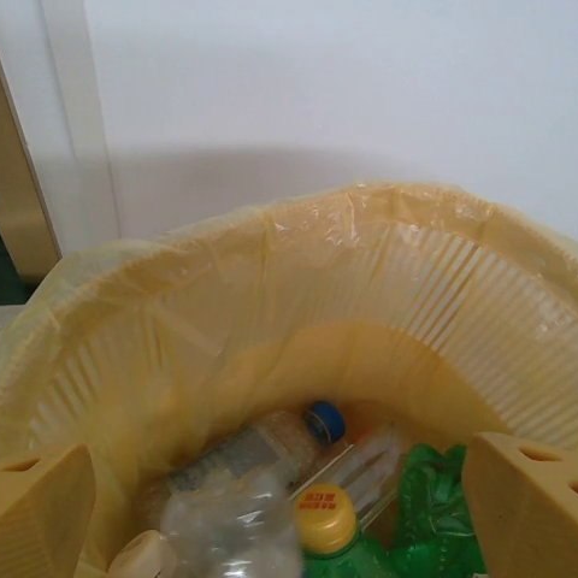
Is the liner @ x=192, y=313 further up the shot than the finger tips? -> Yes.
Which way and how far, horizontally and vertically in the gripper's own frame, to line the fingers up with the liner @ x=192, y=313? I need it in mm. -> It's 36 mm left and 29 mm down in the gripper's frame.
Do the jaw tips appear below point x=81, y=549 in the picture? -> No.
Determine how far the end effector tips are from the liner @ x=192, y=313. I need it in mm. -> Something like 119 mm.
